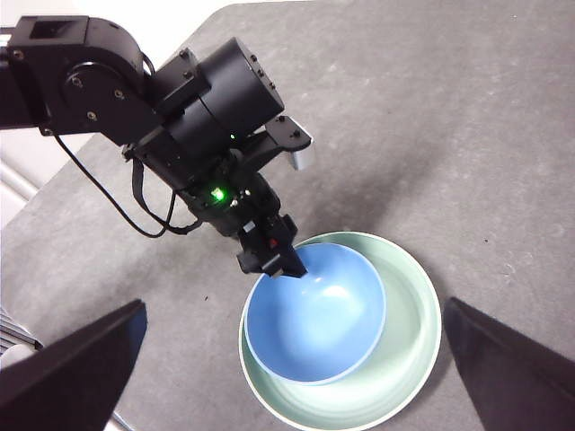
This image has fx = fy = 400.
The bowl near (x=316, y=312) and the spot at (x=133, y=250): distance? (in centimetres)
About 30.7 cm apart.
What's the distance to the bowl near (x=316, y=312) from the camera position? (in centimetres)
I'd estimate 41.3 cm.
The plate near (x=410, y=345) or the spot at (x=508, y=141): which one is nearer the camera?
Should be the plate near (x=410, y=345).
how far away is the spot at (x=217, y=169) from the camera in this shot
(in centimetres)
The spot at (x=217, y=169) sits about 31.2 cm away.
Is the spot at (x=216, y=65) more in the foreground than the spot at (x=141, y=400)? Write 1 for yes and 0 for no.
1
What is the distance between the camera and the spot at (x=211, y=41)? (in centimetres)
Close to 88.9 cm.
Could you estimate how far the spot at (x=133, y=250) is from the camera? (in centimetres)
Somewhere near 58.0 cm.
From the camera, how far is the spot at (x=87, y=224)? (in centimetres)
65.2 cm, roughly.
